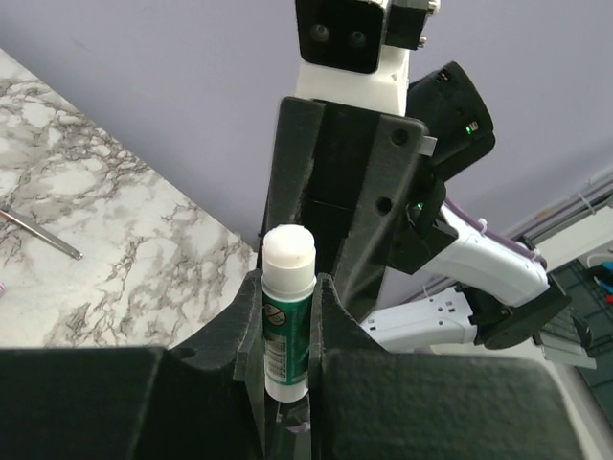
What is the depth value of the surface at column 67, row 363? [millimetres] No need to be exact. Just the number.

33

Give me the depth of the thin metal rod at column 40, row 233. [millimetres] No need to be exact. Just the number.

458

Depth estimate for the surface at column 389, row 149, please. [millimetres] No need to be exact. Just the number.

174

closer one? the surface at column 197, row 193 / the surface at column 383, row 172

surface at column 383, row 172

How far are the thin metal rod at column 40, row 233 and the surface at column 67, row 363 from each other? [millimetres] No need to be exact. Just the number.

526

What's the camera's distance to the surface at column 225, row 333? [millimetres] No need to be exact. Just the number.

87

